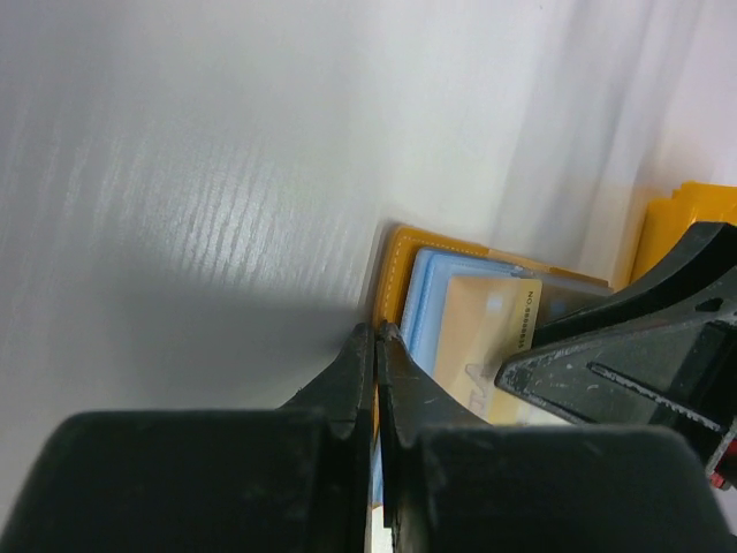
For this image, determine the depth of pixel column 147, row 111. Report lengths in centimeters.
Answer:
9.4 cm.
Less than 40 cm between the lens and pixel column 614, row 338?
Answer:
Yes.
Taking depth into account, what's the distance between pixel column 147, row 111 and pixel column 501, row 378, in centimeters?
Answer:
14.8 cm.
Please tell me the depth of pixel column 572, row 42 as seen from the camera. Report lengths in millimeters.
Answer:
195 mm.
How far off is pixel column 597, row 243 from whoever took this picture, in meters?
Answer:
0.259 m.
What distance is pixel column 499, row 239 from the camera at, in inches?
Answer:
7.6 in.
